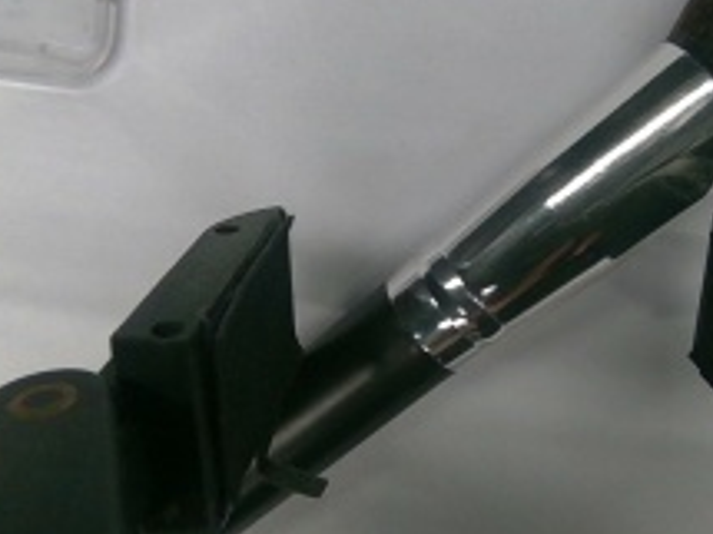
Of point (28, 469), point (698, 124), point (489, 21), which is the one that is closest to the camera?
point (28, 469)

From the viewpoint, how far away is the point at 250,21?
113 mm

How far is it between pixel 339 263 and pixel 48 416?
5.8 centimetres

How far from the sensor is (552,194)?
0.09 metres

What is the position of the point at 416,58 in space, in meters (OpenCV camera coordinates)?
(0.009, -0.032, 0.110)

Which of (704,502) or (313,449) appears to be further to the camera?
(704,502)

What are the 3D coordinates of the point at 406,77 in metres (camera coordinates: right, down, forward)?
(0.008, -0.029, 0.111)

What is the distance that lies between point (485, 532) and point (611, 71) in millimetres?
80

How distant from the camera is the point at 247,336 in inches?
3.14

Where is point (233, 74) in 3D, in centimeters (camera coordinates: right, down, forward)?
(-1.9, -3.0, 11.6)

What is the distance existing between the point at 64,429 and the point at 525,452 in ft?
0.26

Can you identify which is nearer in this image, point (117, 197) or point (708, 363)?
point (708, 363)

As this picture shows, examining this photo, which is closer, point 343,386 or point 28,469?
point 28,469

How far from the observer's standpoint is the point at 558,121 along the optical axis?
4.28 inches

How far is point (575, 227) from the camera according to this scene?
92mm

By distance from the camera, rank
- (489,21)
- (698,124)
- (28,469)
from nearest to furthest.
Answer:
(28,469) < (698,124) < (489,21)

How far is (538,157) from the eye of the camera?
0.10 metres

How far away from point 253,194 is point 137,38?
0.099 ft

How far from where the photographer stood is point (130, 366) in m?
0.07

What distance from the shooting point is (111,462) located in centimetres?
6.2

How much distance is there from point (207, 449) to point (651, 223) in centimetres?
6.2

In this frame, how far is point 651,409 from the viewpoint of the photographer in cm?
11.5

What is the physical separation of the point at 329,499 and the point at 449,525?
21 mm
